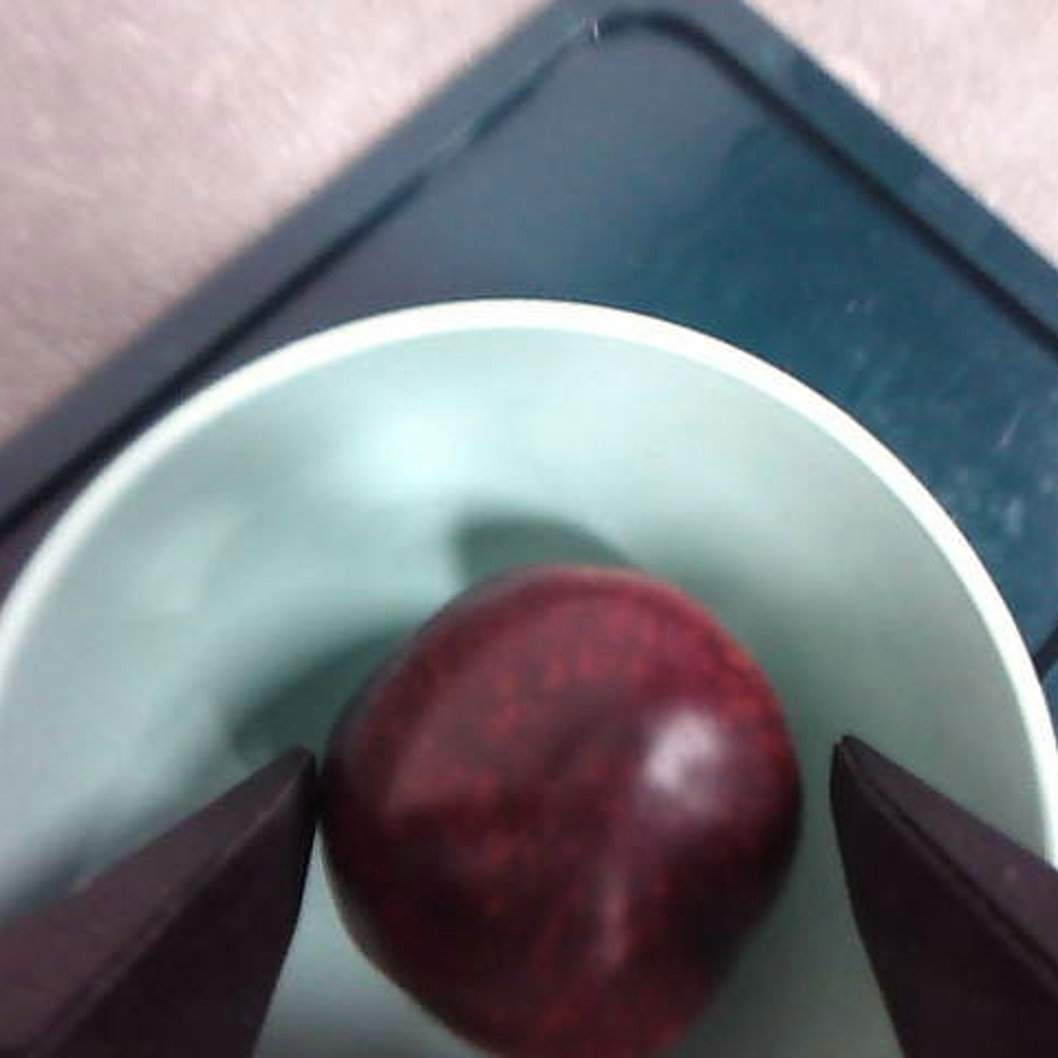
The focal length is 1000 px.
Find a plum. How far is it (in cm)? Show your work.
Position in the image: (563, 807)
Edges: (411, 995), (722, 629)
Size in the image = sqrt((722 - 411)**2 + (995 - 629)**2) = 480 px
Physical size ~ 5.0 cm
Distance = focal length * physical size / size in the image = 1000 * 5.0 / 480 = 10.4 cm
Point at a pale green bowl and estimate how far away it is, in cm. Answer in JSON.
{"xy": [208, 571], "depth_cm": 13.4}
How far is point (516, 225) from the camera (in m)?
0.190
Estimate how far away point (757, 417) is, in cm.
13.1
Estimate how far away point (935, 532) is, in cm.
12.5
